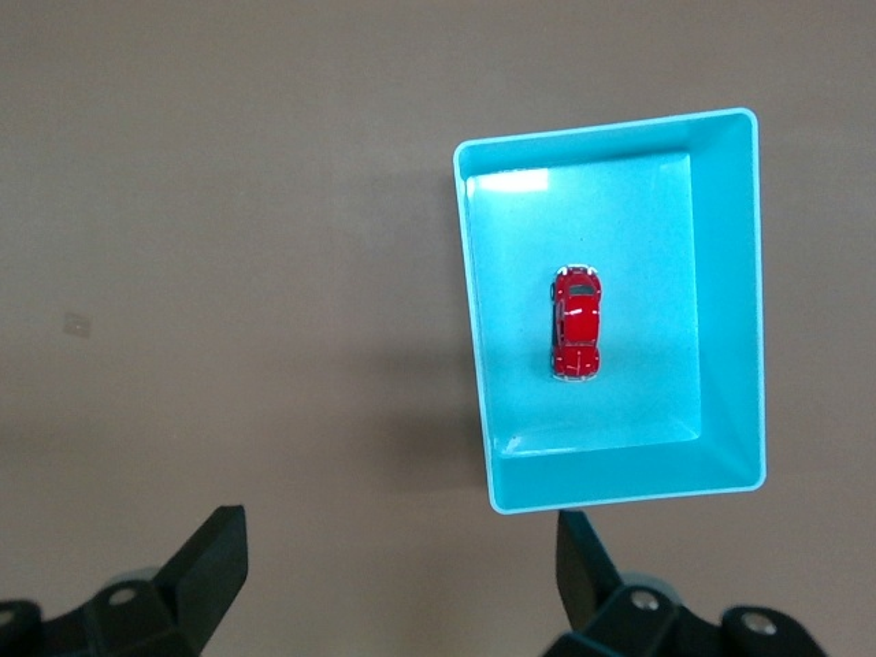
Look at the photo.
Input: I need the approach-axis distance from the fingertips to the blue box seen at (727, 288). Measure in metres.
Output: Around 0.320 m forward.
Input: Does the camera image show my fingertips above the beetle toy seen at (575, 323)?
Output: No.
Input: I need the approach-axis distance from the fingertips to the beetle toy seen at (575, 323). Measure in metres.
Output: Around 0.348 m forward.
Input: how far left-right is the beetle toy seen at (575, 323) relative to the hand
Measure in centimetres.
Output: 14.3 cm right, more or less.
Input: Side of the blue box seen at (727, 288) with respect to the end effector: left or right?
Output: It's right for the blue box seen at (727, 288).
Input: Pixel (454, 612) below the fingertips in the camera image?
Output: Yes.
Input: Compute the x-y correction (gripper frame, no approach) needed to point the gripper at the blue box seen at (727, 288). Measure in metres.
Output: Go 0.273 m right and 0.061 m up.
